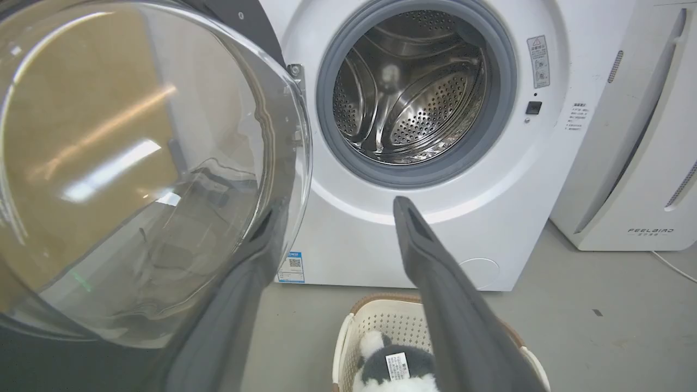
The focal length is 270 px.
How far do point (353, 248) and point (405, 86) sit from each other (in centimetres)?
51.1

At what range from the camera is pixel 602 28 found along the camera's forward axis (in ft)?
1.203

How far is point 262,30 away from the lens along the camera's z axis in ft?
1.077

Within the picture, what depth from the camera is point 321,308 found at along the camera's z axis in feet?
2.180

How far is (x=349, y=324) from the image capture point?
18.23 inches

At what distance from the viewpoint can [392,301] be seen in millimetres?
517

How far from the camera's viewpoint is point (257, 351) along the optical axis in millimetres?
564

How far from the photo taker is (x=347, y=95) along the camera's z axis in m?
0.791

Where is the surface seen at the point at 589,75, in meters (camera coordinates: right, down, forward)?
(0.389, -0.181, 0.399)

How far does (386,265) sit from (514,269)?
1.004ft

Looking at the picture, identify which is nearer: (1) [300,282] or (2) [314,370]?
(2) [314,370]

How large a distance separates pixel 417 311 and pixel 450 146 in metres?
0.333

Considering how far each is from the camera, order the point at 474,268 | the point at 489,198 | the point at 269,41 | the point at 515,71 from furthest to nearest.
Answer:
the point at 474,268
the point at 489,198
the point at 515,71
the point at 269,41

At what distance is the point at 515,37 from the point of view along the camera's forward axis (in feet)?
1.313

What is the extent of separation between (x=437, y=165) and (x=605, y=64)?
304 millimetres

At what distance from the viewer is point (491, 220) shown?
553mm

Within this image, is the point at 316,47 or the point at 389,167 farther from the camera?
the point at 389,167

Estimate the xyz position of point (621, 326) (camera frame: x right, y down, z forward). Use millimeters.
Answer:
(670, 332, 595)

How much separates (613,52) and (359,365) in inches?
25.43

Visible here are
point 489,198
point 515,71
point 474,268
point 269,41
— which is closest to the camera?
point 269,41

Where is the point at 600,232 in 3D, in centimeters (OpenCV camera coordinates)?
(76.6, 13.1, 75.8)

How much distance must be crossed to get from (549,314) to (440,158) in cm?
50.0

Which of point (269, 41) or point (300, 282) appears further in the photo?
point (300, 282)
